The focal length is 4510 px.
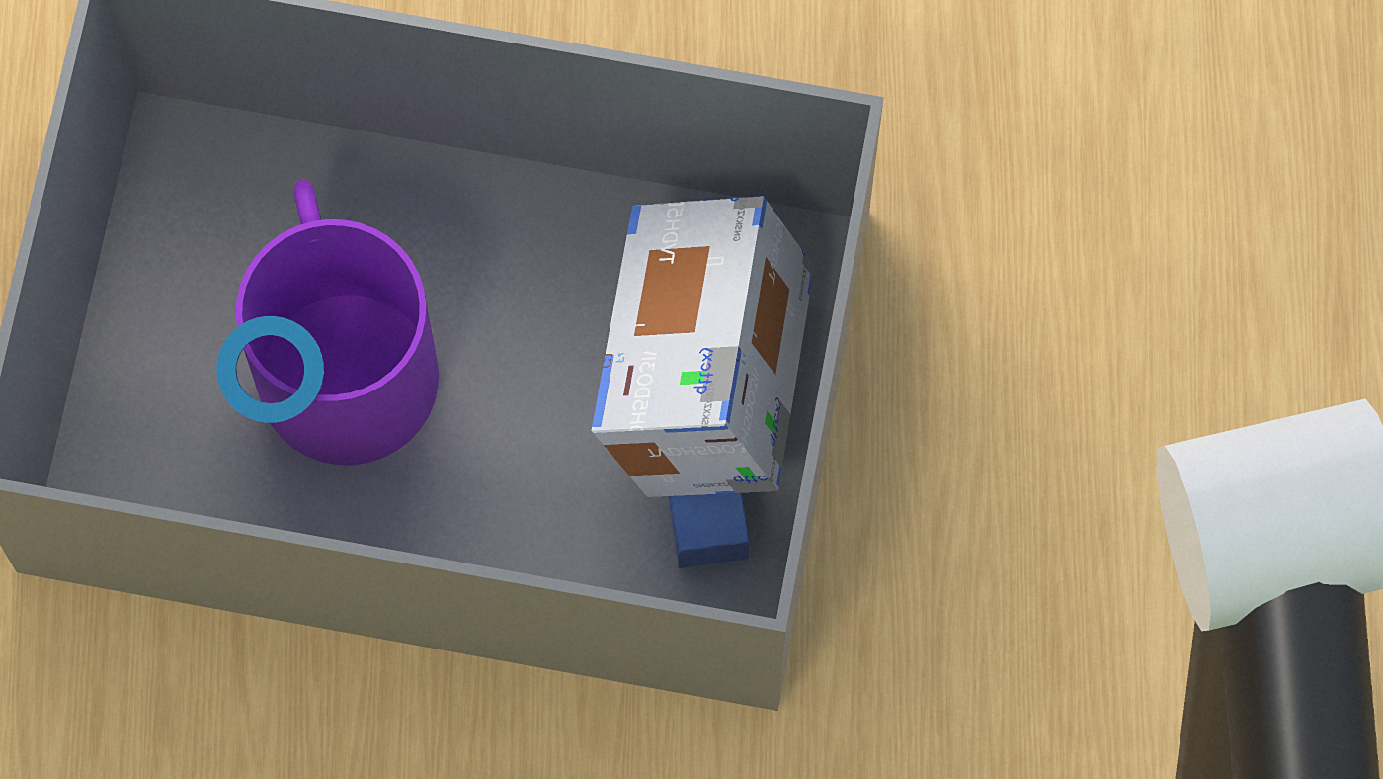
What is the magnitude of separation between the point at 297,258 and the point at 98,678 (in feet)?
0.750

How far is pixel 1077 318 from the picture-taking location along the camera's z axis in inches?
88.60

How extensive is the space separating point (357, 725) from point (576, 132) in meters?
0.309

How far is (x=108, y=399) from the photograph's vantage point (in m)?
2.235

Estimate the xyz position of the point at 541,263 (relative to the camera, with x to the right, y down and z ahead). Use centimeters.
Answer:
(-7.5, -6.3, 225.5)

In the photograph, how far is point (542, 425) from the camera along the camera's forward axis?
7.322 feet

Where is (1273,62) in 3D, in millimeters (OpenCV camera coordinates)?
(296, -166, 2289)

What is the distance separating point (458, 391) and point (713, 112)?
203mm

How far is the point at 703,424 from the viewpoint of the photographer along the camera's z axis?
6.928 ft

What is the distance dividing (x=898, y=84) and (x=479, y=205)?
221 mm

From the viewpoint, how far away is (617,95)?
2.153 meters

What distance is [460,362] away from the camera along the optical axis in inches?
88.22

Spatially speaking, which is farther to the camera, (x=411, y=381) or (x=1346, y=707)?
(x=411, y=381)

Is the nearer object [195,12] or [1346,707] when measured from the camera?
[1346,707]

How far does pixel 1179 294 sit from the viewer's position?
7.396ft

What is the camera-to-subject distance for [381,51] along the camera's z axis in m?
2.156

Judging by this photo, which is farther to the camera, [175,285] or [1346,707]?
[175,285]
